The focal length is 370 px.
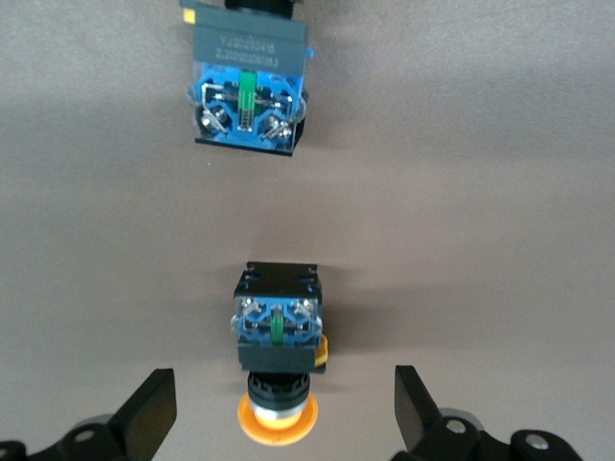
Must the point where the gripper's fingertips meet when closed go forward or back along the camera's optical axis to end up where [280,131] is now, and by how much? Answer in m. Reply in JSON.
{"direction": "back", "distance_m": 0.047}

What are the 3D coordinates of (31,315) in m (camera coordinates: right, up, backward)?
(-0.136, -0.039, -0.179)

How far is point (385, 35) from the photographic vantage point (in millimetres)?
129

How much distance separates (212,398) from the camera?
0.201 metres

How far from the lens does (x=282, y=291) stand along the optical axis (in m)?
0.148

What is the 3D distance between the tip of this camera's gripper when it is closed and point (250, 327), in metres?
0.032

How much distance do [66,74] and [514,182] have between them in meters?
0.177

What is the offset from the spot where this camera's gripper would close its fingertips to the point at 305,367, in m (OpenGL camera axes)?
(0.008, 0.007, 0.009)

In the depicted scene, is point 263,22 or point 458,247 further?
point 458,247

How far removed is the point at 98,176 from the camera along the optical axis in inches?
5.91

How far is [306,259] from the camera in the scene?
16.6 cm

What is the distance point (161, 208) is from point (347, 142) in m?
0.081

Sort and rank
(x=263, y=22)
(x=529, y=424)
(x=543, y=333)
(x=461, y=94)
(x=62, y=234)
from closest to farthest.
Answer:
(x=263, y=22), (x=461, y=94), (x=62, y=234), (x=543, y=333), (x=529, y=424)

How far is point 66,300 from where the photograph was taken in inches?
6.91

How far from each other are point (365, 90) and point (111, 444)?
0.137m

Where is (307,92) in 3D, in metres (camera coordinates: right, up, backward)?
(-0.001, 0.051, -0.133)

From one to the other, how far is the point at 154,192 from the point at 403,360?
0.143 m

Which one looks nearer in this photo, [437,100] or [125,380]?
[437,100]

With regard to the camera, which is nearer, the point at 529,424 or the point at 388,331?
the point at 388,331

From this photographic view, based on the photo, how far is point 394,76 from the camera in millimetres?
134

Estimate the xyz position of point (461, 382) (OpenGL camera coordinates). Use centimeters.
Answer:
(8.0, -7.9, -19.6)

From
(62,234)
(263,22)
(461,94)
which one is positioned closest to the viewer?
(263,22)

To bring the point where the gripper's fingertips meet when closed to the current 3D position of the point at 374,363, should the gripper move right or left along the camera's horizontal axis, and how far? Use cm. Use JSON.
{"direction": "right", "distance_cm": 4.3}

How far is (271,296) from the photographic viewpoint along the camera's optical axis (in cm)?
14.5

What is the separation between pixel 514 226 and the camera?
15.9cm

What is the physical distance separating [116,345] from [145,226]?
7.1 cm

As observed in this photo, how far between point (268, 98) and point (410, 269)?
9.8 cm
